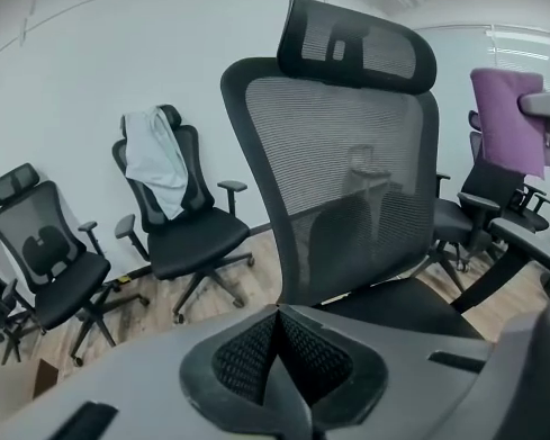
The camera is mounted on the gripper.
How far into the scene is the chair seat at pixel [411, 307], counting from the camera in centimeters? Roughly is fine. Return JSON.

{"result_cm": 37}

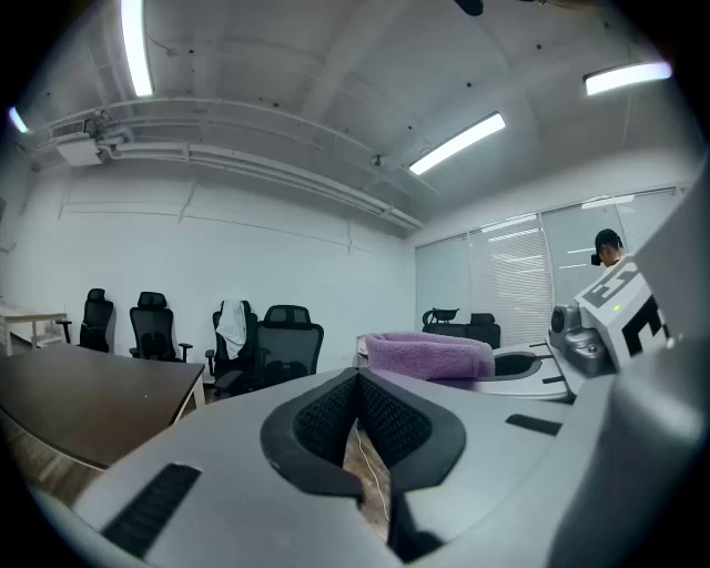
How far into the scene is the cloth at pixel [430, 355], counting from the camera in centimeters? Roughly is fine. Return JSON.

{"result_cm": 11}

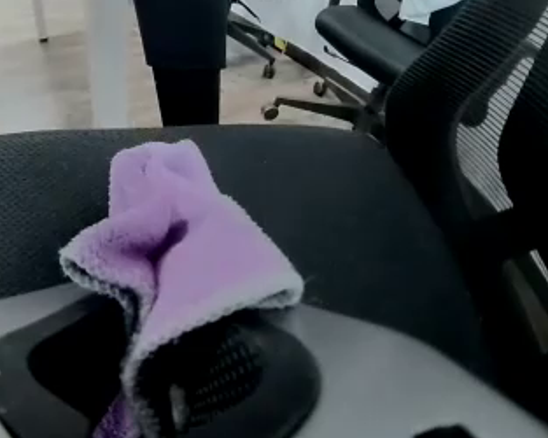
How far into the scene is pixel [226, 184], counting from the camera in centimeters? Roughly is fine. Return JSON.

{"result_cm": 15}

